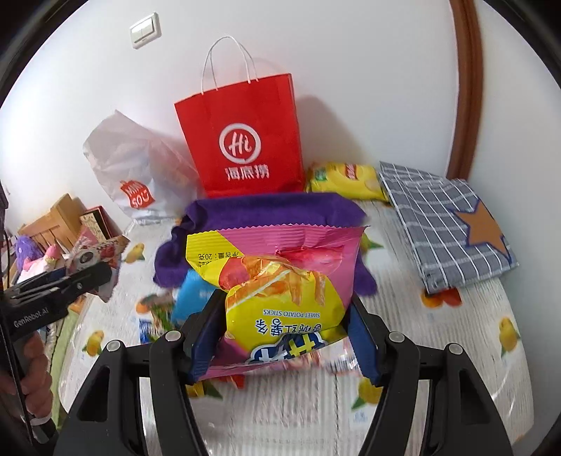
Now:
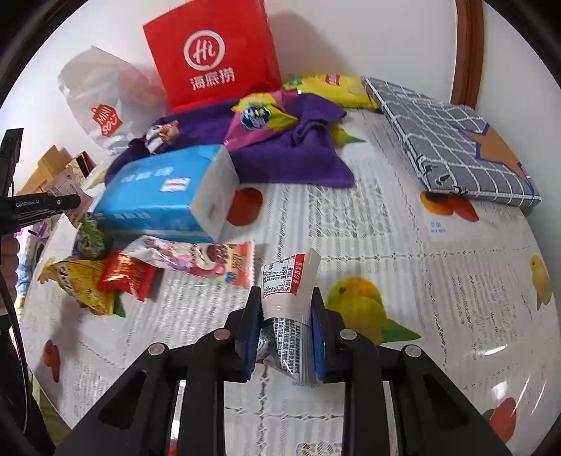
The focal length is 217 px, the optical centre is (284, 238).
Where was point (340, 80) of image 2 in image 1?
[357, 172]
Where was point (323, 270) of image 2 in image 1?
hidden
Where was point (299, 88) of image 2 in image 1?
[325, 185]
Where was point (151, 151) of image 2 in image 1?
hidden
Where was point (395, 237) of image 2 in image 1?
[404, 329]
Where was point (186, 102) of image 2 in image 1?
[219, 189]
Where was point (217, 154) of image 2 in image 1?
hidden
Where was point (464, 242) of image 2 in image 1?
[448, 323]
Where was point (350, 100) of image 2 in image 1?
[366, 195]
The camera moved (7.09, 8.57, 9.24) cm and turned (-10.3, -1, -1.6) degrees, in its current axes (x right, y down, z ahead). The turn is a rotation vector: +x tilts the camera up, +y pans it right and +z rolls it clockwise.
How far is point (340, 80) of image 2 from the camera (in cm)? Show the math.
Match in image 1: (357, 172)
Lens distortion: too large to triangulate
Depth: about 33.6 cm
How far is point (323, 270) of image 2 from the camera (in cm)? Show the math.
Match in image 1: hidden, so can't triangulate
Depth: about 16.5 cm
